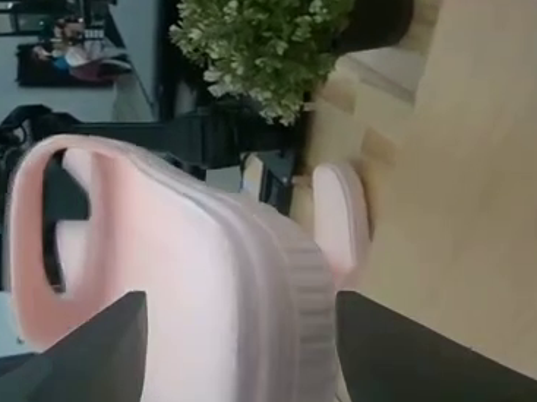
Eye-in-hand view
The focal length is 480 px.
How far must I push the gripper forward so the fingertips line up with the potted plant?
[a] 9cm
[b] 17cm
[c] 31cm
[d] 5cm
[c] 31cm
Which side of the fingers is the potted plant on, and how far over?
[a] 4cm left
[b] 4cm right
[b] 4cm right
